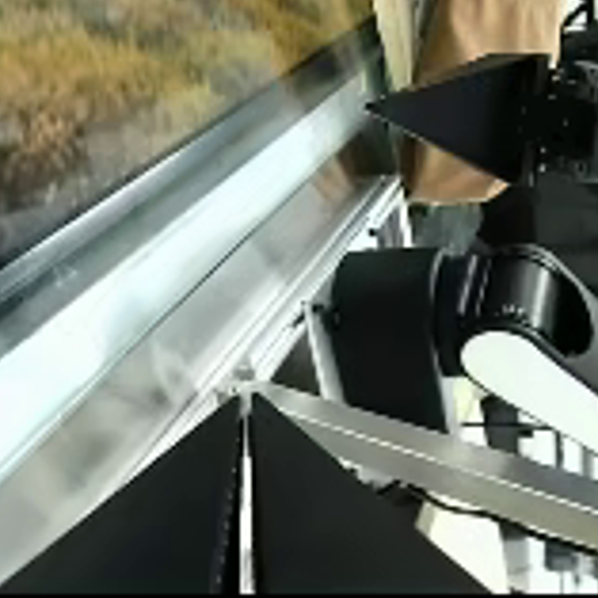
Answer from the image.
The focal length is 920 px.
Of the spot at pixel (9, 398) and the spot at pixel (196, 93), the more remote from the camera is the spot at pixel (196, 93).
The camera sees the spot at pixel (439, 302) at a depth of 605 mm.
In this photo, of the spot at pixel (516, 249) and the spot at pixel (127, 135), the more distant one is the spot at pixel (516, 249).
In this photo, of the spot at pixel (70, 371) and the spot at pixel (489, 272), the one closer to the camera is the spot at pixel (70, 371).
